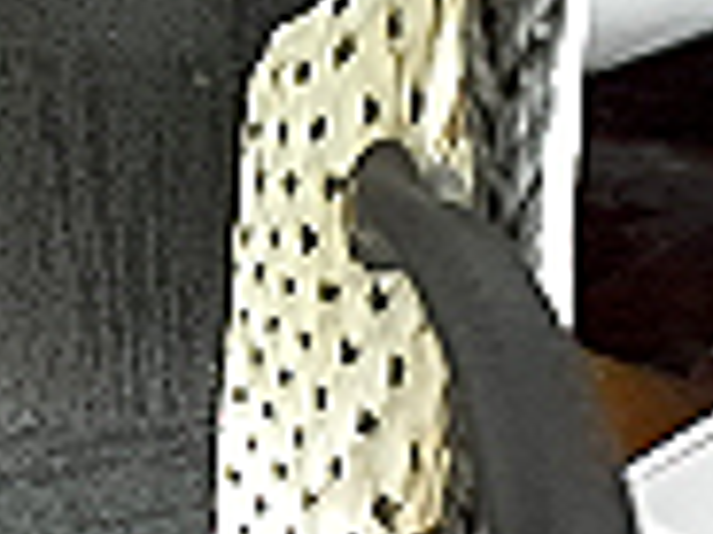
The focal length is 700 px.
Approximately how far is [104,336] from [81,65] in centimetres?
11.7

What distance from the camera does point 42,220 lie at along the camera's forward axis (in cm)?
29.0

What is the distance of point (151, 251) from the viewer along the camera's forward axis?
1.015 ft

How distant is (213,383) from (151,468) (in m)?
0.049

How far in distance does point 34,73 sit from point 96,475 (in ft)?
0.589

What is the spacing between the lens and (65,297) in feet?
0.982

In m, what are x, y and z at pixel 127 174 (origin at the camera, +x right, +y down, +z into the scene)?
(-0.099, -0.040, 0.300)

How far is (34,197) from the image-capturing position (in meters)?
0.287

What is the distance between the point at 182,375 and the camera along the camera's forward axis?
12.81 inches

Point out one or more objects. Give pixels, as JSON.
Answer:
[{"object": "basket", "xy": [344, 328]}]

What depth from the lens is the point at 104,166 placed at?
0.969 ft

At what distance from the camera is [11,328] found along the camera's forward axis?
0.293 m

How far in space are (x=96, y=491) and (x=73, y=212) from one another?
130 millimetres

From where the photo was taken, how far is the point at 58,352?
0.302 meters

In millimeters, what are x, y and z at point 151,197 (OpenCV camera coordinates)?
(-91, -31, 305)
